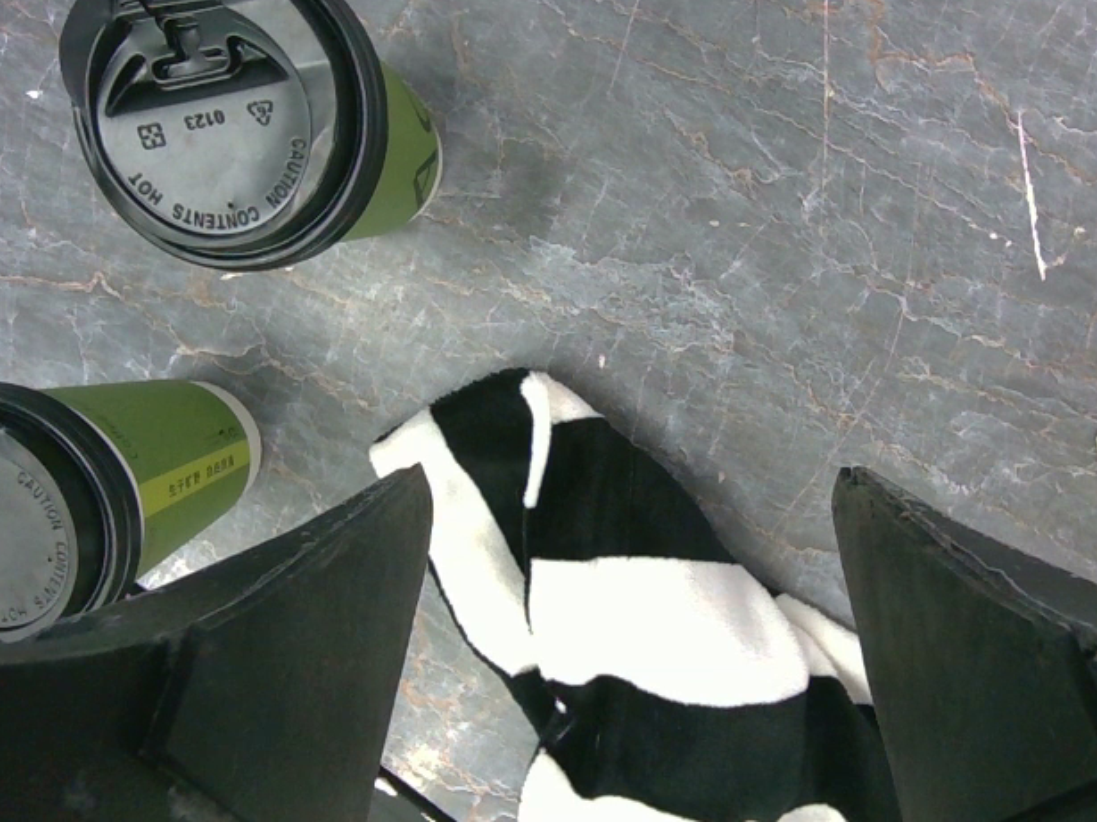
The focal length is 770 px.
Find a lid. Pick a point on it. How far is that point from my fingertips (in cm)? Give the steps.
Where the fingertips would meet: at (630, 483), depth ≈ 15.0 cm
Lid: at (223, 81), depth ≈ 20.7 cm
Forward = object depth − fingertip depth = 20.7 − 15.0 = 5.7 cm
Right of the fingertips ≈ -11.1 cm
Down from the fingertips ≈ -10.2 cm
Total distance = √(forward² + right² + down²) = √(5.7² + (-11.1)² + (-10.2)²) = 16.1 cm
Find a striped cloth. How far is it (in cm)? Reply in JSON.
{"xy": [687, 680], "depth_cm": 30.5}
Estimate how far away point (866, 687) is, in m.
0.337
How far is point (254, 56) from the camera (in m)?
0.206
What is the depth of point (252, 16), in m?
0.199
